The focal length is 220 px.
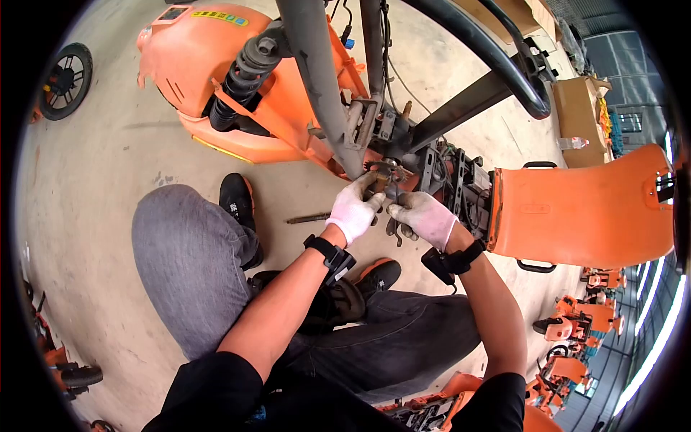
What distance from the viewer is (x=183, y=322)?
160 mm

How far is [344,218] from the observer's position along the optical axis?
0.340m

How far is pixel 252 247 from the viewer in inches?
18.10

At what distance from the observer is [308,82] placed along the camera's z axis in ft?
0.535

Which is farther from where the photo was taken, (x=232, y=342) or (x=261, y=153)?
(x=261, y=153)

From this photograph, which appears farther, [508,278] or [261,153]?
[508,278]

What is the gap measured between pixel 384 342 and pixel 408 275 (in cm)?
42.3

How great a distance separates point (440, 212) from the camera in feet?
0.997

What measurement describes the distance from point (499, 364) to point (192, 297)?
1.317ft

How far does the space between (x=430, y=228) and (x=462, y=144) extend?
62.1 cm

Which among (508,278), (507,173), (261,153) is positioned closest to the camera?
(261,153)

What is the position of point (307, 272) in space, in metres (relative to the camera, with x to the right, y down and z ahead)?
(-0.066, 0.074, 0.299)

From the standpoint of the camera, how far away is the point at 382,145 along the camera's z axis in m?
0.427

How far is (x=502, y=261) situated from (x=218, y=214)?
1.168 m

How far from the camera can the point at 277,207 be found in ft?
1.945

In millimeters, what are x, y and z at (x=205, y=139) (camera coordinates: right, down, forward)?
(-267, -143, 314)

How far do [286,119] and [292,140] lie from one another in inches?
1.41

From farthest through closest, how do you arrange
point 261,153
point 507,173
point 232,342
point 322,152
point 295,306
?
1. point 507,173
2. point 322,152
3. point 261,153
4. point 295,306
5. point 232,342

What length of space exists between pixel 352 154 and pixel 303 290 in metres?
0.215

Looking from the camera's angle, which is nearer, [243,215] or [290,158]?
[290,158]

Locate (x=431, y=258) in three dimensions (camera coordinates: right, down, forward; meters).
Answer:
(0.124, 0.062, 0.340)

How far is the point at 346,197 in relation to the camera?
35.3 cm

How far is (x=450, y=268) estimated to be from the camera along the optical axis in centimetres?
32.1
